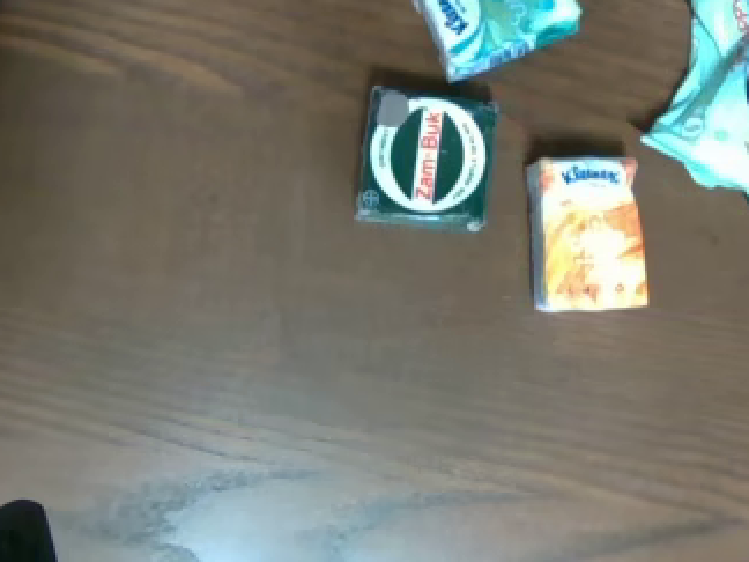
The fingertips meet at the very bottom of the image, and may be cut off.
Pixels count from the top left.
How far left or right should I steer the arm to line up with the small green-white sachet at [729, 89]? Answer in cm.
right: 16.3 centimeters

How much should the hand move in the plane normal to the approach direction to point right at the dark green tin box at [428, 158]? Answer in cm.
right: 0.9 centimeters, down: 3.4 centimeters

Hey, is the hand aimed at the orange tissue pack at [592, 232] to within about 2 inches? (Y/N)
N

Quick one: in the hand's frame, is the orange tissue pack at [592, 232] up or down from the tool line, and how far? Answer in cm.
down: 6.4 centimeters

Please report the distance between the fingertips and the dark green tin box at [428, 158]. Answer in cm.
28.2 centimeters

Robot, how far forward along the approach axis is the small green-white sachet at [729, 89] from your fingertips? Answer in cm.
31.6 centimeters

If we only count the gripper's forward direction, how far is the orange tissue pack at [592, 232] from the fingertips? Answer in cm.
26.0 centimeters

